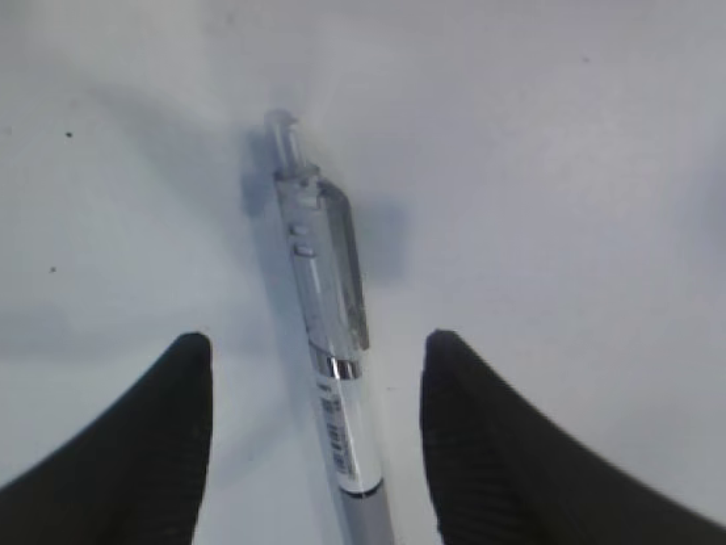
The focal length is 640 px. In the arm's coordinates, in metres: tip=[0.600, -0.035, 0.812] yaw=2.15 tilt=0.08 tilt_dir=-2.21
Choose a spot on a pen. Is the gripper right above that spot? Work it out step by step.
Pen: at (315, 210)
Spot straight below the gripper: (320, 308)
Offset right in the picture ≈ -0.001 m
Offset up in the picture ≈ 0.024 m
Picture right, in the arm's axes = (cos(yaw), sin(yaw)) = (cos(2.15), sin(2.15)) = (-0.547, 0.837)
Picture up, in the arm's axes = (-sin(yaw), cos(yaw)) = (-0.837, -0.547)
Move = offset right * picture right + offset up * picture up = -0.001 * (-0.547, 0.837) + 0.024 * (-0.837, -0.547) = (-0.020, -0.014) m
New position = tip + move = (0.600, -0.035) + (-0.020, -0.014) = (0.580, -0.049) m
Distance to move = sqrt((-0.020)^2 + (-0.014)^2) = 0.024 m
Lined up (within 0.02 m)? 0.024 >= 0.02, so no
